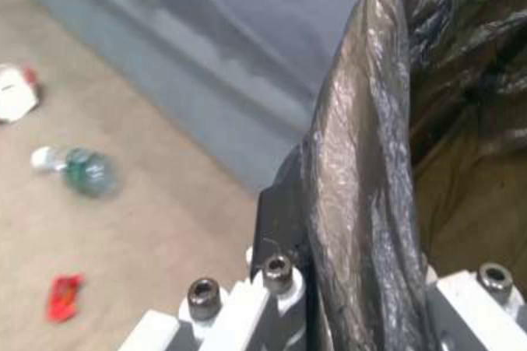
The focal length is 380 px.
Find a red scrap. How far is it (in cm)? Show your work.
Pixel: (63, 293)
Endpoints: (48, 294), (77, 300)
Apparent size = sqrt((77 - 48)^2 + (300 - 294)^2) = 30 px
Physical size: about 4.3 cm
Depth = focal length * physical size / apparent size = 380 * 4.3 / 30 = 54.5 cm
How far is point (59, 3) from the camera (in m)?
1.096
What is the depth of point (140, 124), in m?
0.866
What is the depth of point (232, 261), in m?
0.645
